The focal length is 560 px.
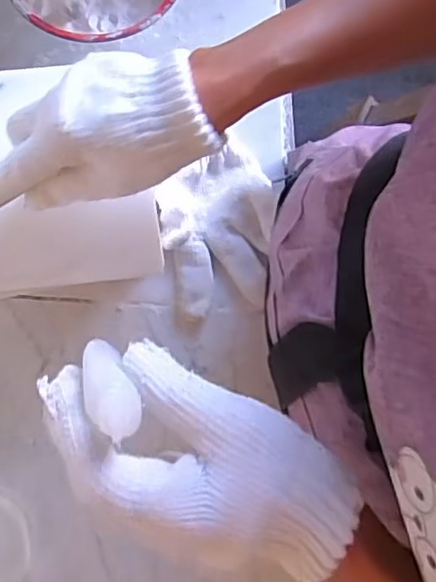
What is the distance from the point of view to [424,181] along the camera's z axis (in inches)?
10.00

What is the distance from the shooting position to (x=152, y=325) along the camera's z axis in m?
0.489

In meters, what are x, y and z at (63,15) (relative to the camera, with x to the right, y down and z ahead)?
(-0.137, -0.242, 0.449)

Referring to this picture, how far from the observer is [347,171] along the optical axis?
1.335 ft

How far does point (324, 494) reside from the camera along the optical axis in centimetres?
29.9

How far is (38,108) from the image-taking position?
296 millimetres

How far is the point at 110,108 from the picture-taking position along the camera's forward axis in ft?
0.930

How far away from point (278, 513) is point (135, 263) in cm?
16.0

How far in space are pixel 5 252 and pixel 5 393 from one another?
0.157 metres

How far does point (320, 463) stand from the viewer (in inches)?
11.97

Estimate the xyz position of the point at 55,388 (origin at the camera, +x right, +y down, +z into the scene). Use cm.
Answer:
(-8.1, 4.4, 28.9)

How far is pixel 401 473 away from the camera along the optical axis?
10.38 inches

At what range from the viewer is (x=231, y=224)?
0.491 metres

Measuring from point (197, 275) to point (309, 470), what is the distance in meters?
0.217

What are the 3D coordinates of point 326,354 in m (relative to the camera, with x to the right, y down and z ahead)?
(0.059, 0.030, 0.365)
